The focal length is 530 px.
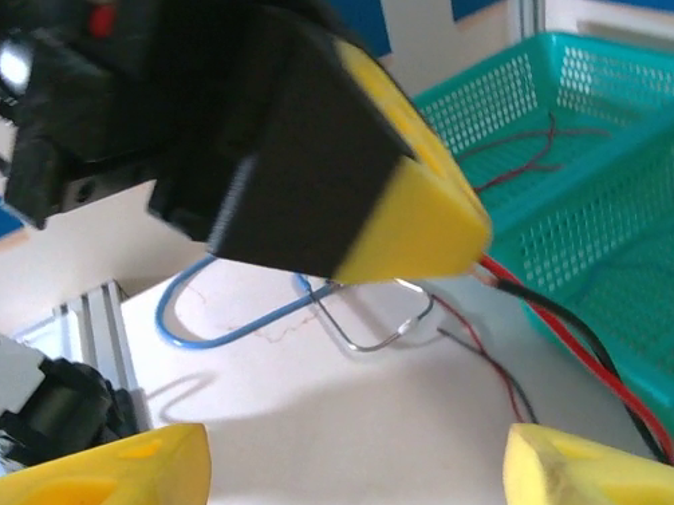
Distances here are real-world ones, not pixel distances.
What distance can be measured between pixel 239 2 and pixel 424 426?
1.337 feet

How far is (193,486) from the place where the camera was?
8.7 centimetres

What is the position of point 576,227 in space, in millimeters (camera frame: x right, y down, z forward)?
(228, -24, 494)

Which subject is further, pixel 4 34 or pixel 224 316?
pixel 224 316

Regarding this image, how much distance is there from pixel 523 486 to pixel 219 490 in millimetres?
435

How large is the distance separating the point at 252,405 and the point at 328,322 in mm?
119

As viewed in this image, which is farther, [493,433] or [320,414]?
[320,414]

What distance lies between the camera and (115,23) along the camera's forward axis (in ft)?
0.313

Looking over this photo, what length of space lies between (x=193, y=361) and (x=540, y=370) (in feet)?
1.190

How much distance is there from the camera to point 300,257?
0.127 m

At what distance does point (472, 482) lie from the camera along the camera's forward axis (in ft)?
1.324

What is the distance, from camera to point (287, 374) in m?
0.536

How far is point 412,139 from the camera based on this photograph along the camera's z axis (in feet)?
0.401

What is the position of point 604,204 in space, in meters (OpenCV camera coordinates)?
(0.260, -0.047, 0.502)

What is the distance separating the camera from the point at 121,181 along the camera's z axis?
0.427ft

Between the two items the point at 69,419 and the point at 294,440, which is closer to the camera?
the point at 69,419

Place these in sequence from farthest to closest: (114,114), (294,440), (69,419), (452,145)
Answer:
(452,145) > (294,440) > (69,419) > (114,114)

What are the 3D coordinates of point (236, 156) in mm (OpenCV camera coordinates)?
(-24, -23, 128)

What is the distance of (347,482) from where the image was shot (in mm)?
432

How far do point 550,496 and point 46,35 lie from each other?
117mm

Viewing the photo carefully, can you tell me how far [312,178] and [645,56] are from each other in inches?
25.53

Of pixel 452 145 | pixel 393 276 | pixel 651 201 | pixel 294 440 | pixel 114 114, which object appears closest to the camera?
pixel 114 114

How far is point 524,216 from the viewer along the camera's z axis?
45.9 cm
